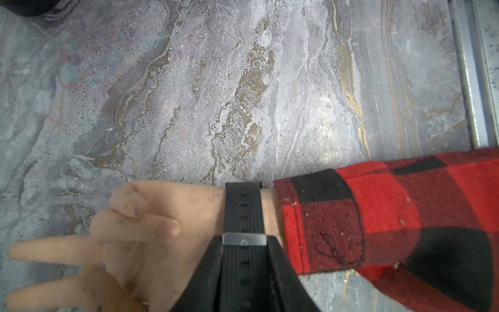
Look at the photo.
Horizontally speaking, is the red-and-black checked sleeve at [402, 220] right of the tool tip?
Yes
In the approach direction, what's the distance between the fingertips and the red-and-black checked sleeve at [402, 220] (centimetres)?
0.9
